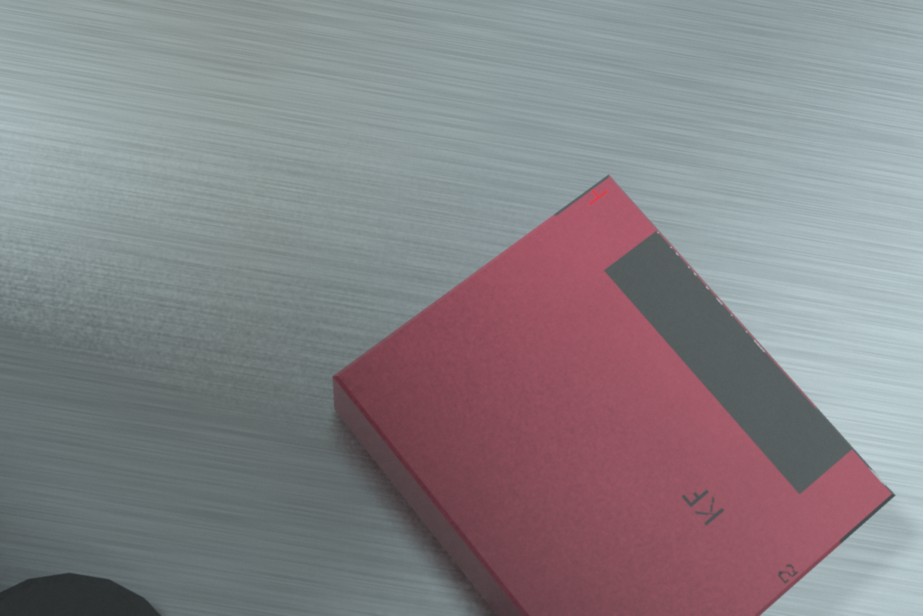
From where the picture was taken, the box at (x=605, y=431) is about 26.3 cm away.
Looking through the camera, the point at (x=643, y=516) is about 25.8 cm away.
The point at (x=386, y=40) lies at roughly 32.0 cm from the camera.
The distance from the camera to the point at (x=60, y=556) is 27.3 cm.
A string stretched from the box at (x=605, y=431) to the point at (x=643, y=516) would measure 1.8 cm.
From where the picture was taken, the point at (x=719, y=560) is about 25.6 cm away.
